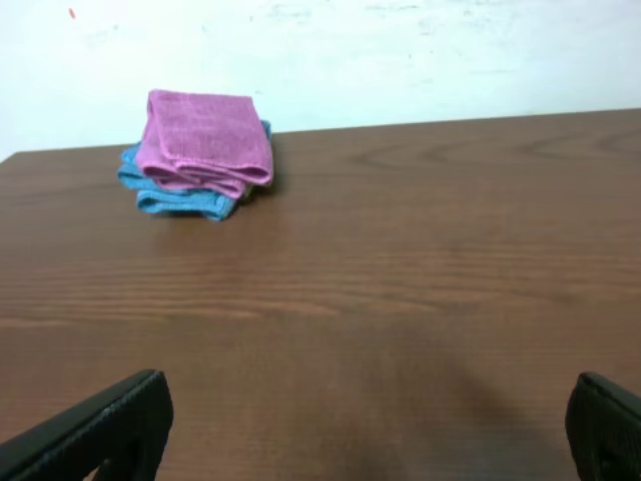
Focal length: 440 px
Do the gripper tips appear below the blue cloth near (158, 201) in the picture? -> yes
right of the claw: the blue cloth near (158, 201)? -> no
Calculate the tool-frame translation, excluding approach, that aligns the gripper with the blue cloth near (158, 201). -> 0.209 m left, then 0.083 m down
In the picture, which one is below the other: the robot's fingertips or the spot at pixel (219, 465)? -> the spot at pixel (219, 465)
